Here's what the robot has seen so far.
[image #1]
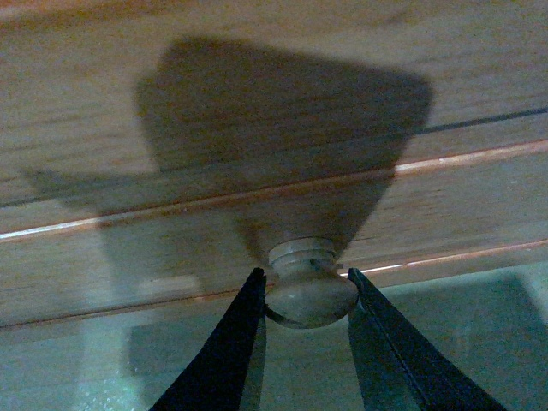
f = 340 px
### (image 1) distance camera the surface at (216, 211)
The camera depth at the surface at (216, 211) is 7.6 cm.

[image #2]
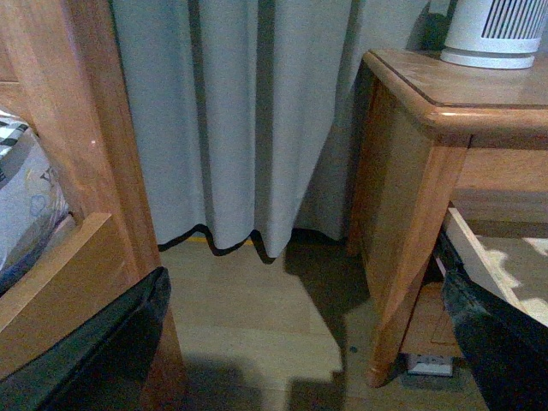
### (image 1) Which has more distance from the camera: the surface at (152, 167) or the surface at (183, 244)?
Ranking the surface at (183, 244) and the surface at (152, 167) by depth, the farther comes out as the surface at (183, 244).

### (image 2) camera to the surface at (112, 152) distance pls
The distance from the camera to the surface at (112, 152) is 33.6 cm.

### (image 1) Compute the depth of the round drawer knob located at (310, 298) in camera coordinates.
The depth of the round drawer knob located at (310, 298) is 8.2 cm.

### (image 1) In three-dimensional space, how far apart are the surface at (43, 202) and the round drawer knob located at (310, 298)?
A string stretched from the surface at (43, 202) to the round drawer knob located at (310, 298) would measure 6.1 cm.

